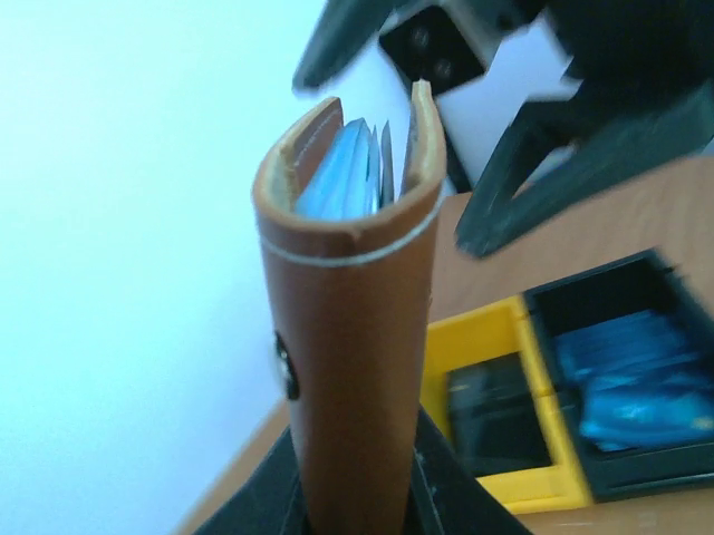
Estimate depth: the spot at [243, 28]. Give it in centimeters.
I'd say 59.6 centimeters.
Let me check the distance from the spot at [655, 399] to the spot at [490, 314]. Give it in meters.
About 0.150 meters.
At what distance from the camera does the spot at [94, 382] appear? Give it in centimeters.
It's about 48.1 centimeters away.
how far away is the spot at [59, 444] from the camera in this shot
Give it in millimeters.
The spot at [59, 444] sits about 461 millimeters away.
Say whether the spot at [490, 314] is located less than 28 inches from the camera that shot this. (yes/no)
yes
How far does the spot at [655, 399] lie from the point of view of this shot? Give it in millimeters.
Somewhere near 336 millimeters.
